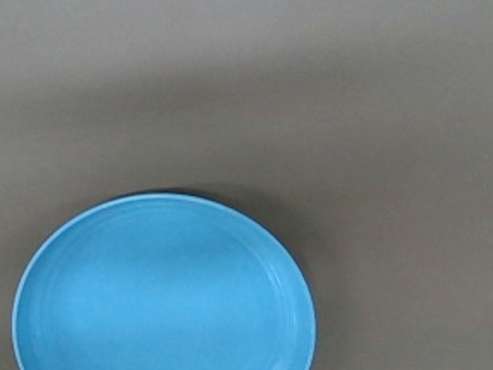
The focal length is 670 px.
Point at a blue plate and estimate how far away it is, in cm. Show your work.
Pixel: (165, 324)
Opposite edges: (14, 328), (313, 328)
Size in the image = 313 - 14 = 299 px
True size ≈ 19.5 cm
Depth = focal length × true size / size in the image = 670 × 19.5 / 299 = 43.7 cm
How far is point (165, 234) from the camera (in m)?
0.433
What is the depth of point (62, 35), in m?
0.400
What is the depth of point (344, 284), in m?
0.449
